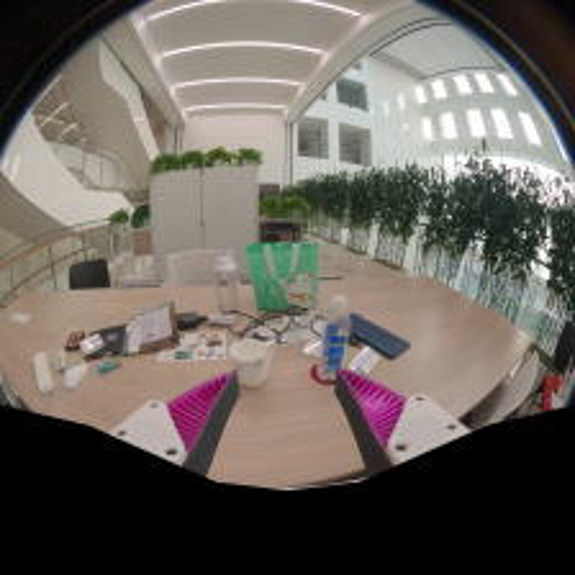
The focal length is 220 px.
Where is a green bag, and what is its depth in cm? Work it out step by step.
Location: (283, 270)
Opposite edges: (252, 277), (317, 277)
Span in pixels = 317 − 252 = 65 px
Physical span ≈ 24.2 cm
Depth = focal length × physical span ÷ span in pixels = 220 × 24.2 ÷ 65 = 81.9 cm
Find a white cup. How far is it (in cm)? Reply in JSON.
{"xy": [255, 363], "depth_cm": 44.9}
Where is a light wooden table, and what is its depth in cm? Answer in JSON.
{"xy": [283, 424], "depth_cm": 38.3}
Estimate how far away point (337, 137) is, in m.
6.017
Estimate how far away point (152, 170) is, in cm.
237.1
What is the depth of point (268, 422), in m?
0.388
